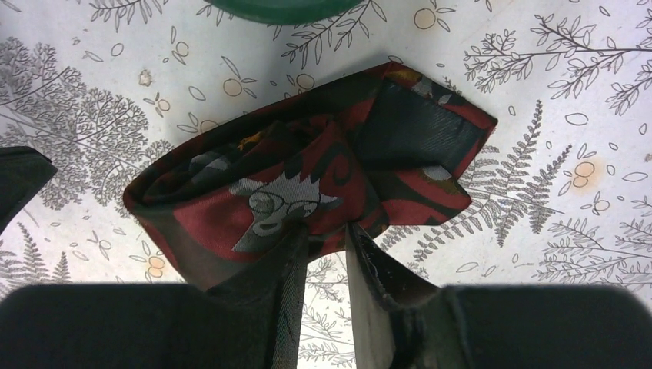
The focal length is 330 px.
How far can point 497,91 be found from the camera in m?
0.146

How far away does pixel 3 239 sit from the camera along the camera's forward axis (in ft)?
0.658

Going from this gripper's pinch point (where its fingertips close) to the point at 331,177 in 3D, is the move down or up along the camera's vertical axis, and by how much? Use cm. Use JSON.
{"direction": "up", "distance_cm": 2.2}

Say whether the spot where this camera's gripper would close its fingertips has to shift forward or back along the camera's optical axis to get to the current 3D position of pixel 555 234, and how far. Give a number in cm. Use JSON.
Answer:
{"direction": "forward", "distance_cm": 2.6}

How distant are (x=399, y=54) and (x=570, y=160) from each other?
97 mm

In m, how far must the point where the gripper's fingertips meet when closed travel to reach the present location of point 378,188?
0.031

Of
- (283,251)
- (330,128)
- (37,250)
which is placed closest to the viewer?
(283,251)

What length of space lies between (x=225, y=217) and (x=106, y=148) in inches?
4.00

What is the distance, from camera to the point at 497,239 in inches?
7.04

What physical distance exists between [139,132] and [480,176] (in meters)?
0.170

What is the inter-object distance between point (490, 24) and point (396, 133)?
0.057m

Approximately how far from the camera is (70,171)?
177mm

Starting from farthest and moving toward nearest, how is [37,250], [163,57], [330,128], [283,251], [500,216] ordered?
[37,250]
[500,216]
[163,57]
[330,128]
[283,251]

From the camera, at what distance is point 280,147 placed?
12.1 cm

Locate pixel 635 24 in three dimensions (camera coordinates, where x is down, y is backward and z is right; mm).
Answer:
(-65, -131, 122)

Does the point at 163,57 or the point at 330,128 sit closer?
the point at 330,128

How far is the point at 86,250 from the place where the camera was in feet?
0.657

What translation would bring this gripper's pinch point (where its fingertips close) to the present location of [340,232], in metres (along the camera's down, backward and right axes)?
(0.001, 0.007, 0.006)

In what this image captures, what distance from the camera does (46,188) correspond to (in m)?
0.182

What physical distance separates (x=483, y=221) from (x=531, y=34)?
90 millimetres

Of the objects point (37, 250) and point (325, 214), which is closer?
point (325, 214)

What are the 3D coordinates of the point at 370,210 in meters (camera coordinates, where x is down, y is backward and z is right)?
(0.010, -0.147, 0.018)

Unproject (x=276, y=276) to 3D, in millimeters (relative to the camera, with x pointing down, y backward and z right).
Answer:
(22, -84, -13)

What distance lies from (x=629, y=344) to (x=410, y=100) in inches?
4.93

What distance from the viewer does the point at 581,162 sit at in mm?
157

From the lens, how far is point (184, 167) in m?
0.127

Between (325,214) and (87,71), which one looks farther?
(87,71)
